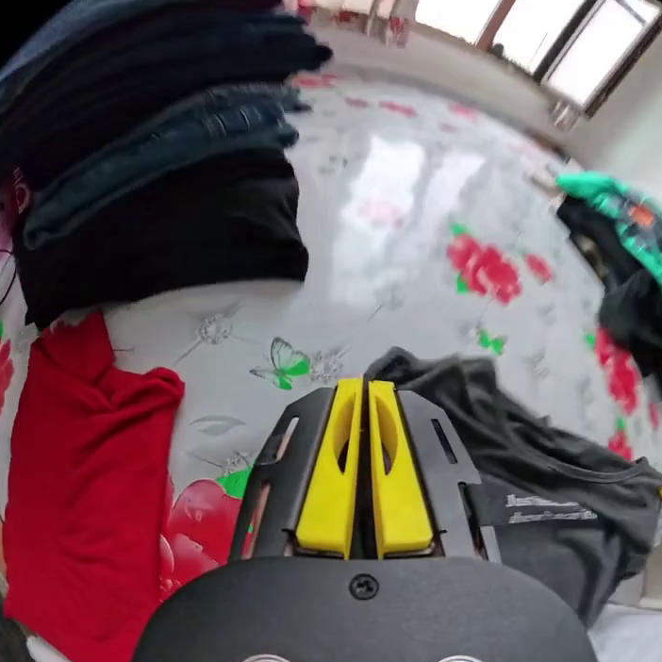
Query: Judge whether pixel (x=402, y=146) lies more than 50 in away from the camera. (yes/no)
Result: No.
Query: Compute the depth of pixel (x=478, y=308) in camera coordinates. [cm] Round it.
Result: The camera is 33 cm from pixel (x=478, y=308).
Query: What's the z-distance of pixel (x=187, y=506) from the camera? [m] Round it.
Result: 0.17 m or so.
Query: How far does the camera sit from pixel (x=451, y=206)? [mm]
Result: Maybe 449 mm.
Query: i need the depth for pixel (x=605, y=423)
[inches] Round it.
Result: Depth: 10 in.
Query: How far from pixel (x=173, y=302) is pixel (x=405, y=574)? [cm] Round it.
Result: About 31 cm, straight-line.
